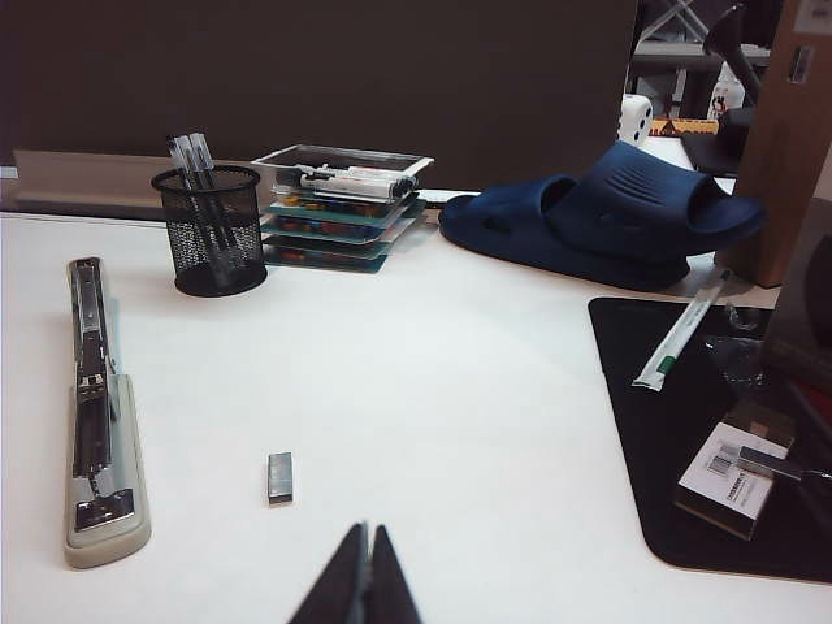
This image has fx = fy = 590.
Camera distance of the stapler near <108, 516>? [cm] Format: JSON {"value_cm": 29.3}
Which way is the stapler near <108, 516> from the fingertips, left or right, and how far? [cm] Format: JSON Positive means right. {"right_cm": -14.9}
